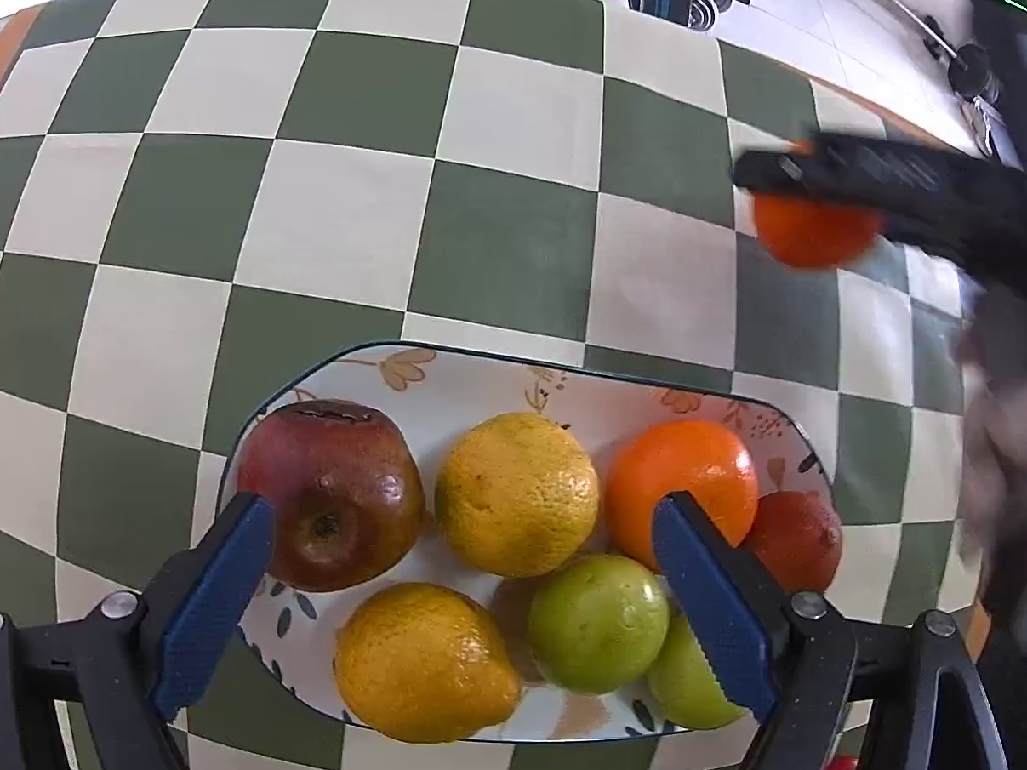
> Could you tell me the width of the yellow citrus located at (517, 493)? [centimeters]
5.4 cm
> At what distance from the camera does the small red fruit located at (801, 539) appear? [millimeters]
159 mm
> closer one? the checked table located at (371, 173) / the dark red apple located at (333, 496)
the dark red apple
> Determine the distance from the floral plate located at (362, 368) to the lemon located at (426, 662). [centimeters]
10.5 cm
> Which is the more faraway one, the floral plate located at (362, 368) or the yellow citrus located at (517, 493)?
the floral plate
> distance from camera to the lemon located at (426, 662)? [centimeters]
13.7 cm
